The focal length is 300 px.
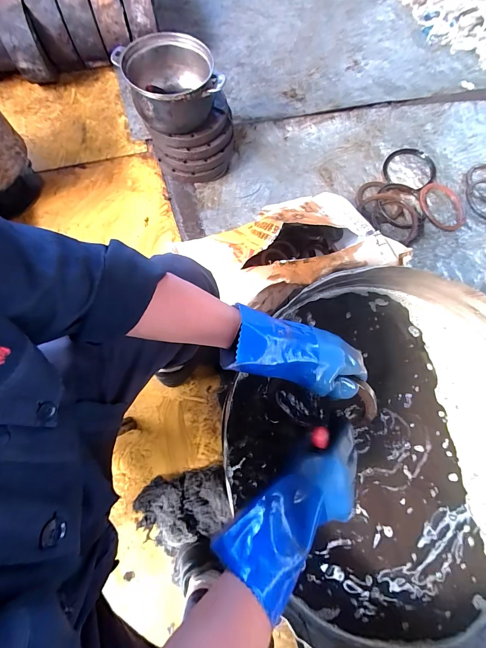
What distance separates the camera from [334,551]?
47.2 centimetres

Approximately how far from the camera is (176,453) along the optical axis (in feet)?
2.51

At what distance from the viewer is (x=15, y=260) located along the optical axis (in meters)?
0.23

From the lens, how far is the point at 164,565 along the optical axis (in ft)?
2.31

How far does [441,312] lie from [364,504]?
36.5cm

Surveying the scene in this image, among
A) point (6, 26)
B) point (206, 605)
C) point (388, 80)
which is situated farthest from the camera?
point (388, 80)

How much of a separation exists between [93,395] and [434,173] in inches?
43.24

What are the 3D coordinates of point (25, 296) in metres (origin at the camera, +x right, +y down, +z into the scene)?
(-0.165, -0.022, 0.231)

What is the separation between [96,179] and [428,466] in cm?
110.5

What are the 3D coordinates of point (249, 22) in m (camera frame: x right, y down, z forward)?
(0.026, -1.126, 1.041)

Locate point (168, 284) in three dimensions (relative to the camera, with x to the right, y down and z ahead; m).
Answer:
(-0.082, -0.046, 0.329)

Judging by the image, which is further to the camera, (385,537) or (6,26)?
(6,26)

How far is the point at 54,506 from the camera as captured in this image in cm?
25.4

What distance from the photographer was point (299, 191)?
896mm

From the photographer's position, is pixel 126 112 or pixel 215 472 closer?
pixel 215 472

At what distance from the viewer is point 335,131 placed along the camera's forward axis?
0.91 meters

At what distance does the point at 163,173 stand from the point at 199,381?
62.3cm

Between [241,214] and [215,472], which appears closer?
[215,472]

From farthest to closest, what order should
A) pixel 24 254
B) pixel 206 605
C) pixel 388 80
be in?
pixel 388 80
pixel 206 605
pixel 24 254

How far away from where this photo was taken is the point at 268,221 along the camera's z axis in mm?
637

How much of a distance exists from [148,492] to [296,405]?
0.46 meters

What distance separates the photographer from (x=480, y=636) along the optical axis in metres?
0.44

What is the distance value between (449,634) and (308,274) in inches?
23.60
